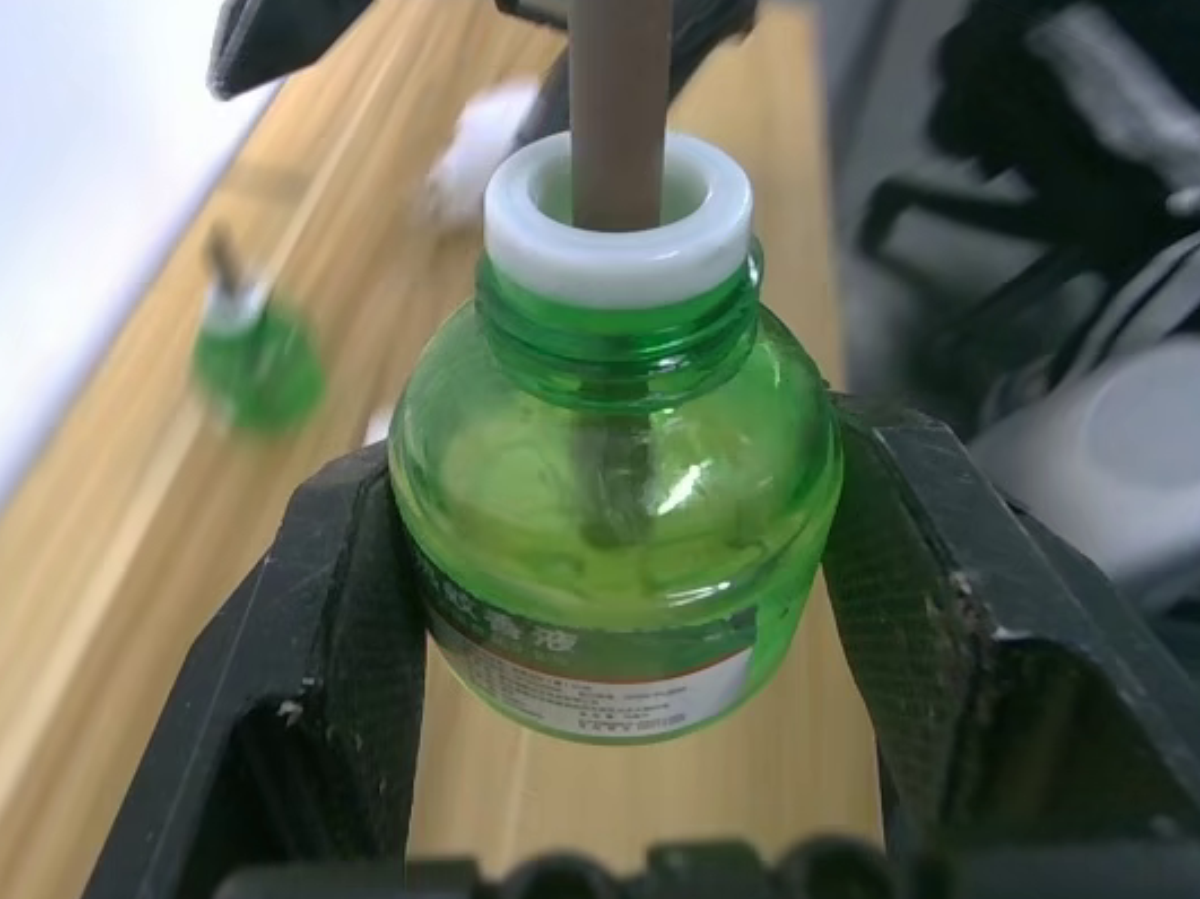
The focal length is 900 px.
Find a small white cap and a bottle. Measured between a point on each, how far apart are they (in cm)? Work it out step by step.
Small white cap: at (615, 272), depth ≈ 6.4 cm
Bottle: at (615, 437), depth ≈ 7.2 cm
Difference in the image plane ≈ 1.2 cm
Depth difference = 7.2 - 6.4 = 0.8 cm
Straight-line distance = sqrt(difference in the image plane^2 + depth difference^2) = sqrt(1.2^2 + 0.8^2) = 1.4 cm
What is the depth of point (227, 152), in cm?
42.6
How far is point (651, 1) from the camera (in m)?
0.061
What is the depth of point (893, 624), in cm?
7.3
